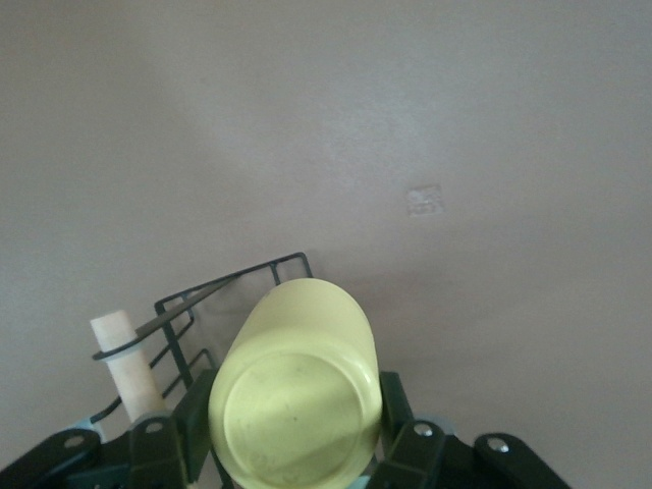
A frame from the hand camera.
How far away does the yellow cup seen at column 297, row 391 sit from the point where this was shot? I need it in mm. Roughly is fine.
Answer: 122 mm.
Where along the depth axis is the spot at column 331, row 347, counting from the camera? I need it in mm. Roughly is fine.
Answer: 122 mm or so.
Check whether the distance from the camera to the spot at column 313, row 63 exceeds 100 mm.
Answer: yes
